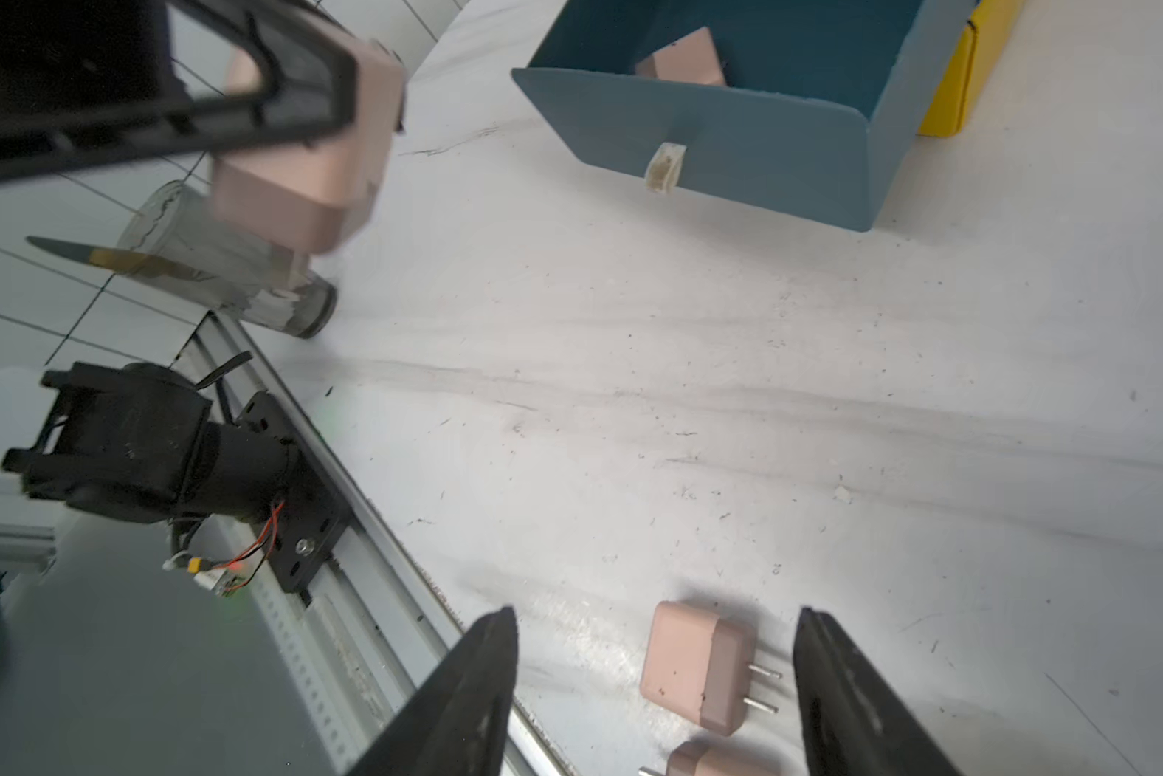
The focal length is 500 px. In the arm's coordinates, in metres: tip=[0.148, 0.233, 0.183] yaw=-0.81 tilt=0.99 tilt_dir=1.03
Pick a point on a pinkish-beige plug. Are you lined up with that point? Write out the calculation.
Pinkish-beige plug: pixel (699, 666)
Where the gripper would land if lowered straight down: (795, 635)
Gap right in the picture ≈ -0.040 m
Gap up in the picture ≈ -0.012 m
Picture right, in the arm's axes = (cos(yaw), sin(yaw)) = (cos(-0.81), sin(-0.81)) = (0.689, -0.724)
Picture up, in the arm's axes = (-sin(yaw), cos(yaw)) = (0.724, 0.689)
Move = gap right * picture right + gap up * picture up = -0.040 * (0.689, -0.724) + (-0.012) * (0.724, 0.689) = (-0.036, 0.021) m
Target = tip + move = (0.148, 0.233) + (-0.036, 0.021) = (0.112, 0.254) m
Length of the move = sqrt((-0.036)^2 + 0.021^2) = 0.042 m
Lined up (within 0.02 m)? 0.042 >= 0.02, so no
